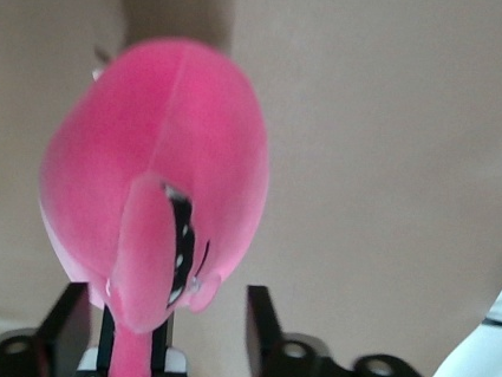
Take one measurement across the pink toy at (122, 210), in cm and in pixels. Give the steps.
True span ≈ 13.4 cm
Edges: (43, 161), (226, 276)
Apparent span = √((226 - 43)² + (276 - 161)²) = 216 px
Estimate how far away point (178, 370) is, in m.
0.274
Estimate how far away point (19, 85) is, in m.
0.562
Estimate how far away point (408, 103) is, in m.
0.513
